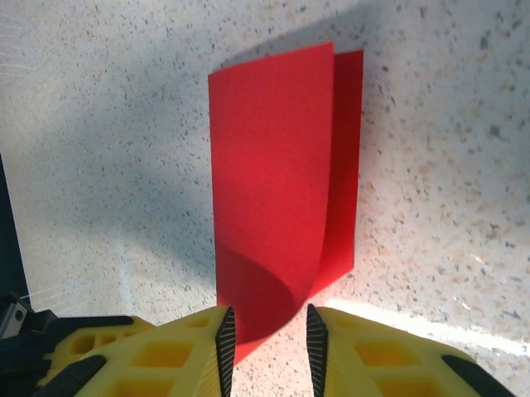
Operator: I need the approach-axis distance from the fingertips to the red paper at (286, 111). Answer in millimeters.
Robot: 82
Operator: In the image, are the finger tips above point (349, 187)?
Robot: no
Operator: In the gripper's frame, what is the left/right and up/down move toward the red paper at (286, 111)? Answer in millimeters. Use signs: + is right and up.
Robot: (7, 44)
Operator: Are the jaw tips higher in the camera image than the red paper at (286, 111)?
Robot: no
